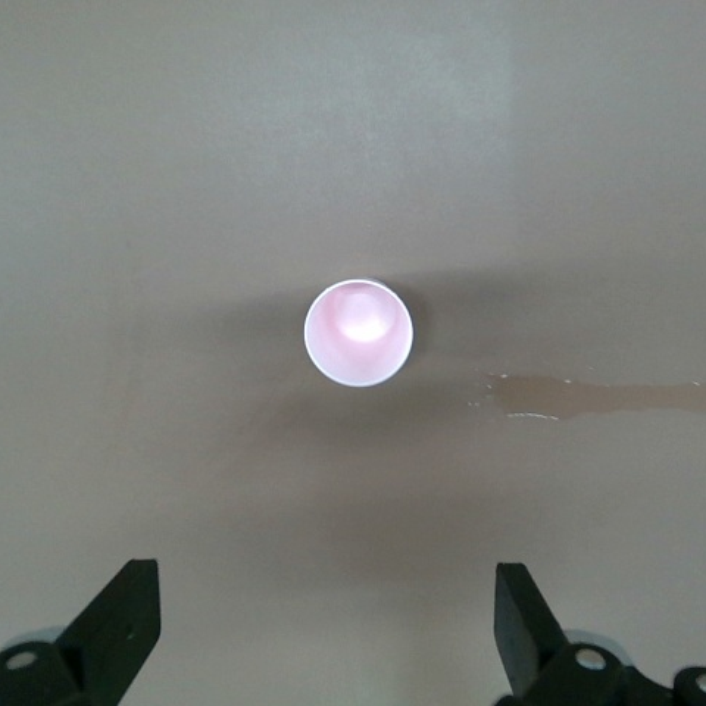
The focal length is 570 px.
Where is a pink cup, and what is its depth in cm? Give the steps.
Pixel: (358, 333)
Edge pixels: (319, 294), (396, 371)
Span in pixels = √((396 - 319)² + (371 - 294)²) = 109 px
Physical span ≈ 8.8 cm
Depth = focal length · physical span / span in pixels = 570 · 8.8 / 109 = 46.0 cm
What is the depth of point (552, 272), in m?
0.46
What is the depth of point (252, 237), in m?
0.46
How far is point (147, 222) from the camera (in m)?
0.46
